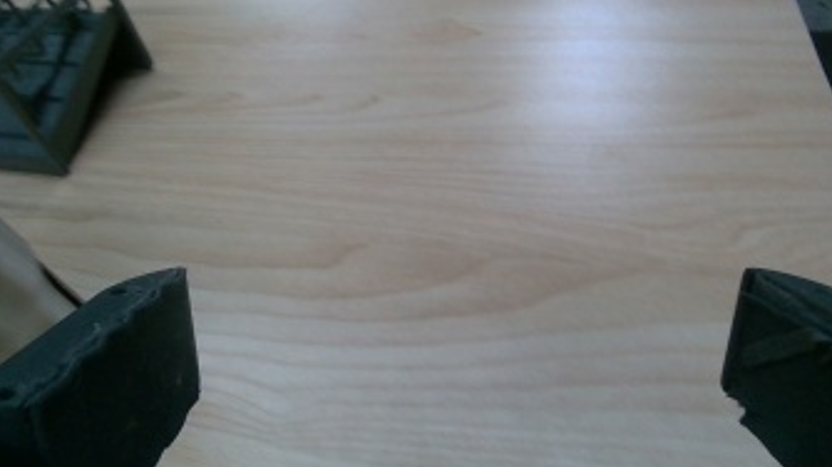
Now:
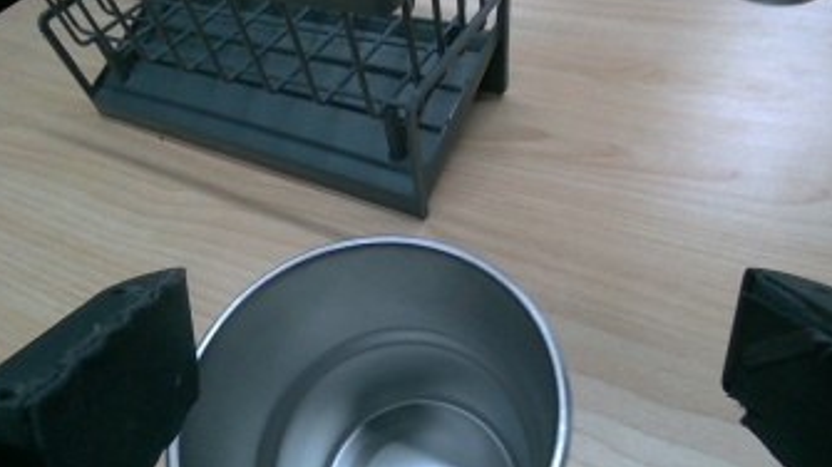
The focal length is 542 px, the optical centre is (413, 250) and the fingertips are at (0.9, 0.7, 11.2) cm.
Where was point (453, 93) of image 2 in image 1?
[73, 68]
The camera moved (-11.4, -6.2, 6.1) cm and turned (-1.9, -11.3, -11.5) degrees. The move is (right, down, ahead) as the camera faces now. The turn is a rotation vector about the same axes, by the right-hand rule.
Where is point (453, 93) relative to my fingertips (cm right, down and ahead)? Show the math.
Same point in image 1: (73, 68)
Lens distortion: small
With the camera's turn undone = (73, 68) rotated by (1.9, 11.3, 11.5) degrees = (243, 16)
Parallax in x = 243 - 453 = -210 px
Pixels from centre = 243 - 413 = -170 px
Depth = (focal length * move right - pixels from centre * move ahead) / parallax = (542 * (-11.4) - (-170) * 6.1) / (-210) = (-6178.8 - (-1037)) / (-210) = -5141.8 / (-210) = 24.5 cm
Right of the camera = (x - centre x) * depth / focal length = (453 - 413) * 24.5 / 542 = 1.8 cm
Down from the camera = (y - centre y) * depth / focal length = (93 - 250) * 24.5 / 542 = -7.1 cm
Offset = (right, down, depth) - fingertips = (1.8, -7.1, 24.5) - (0.9, 0.7, 11.2) = (0.9, -7.8, 13.3) cm
Between the fingers? no
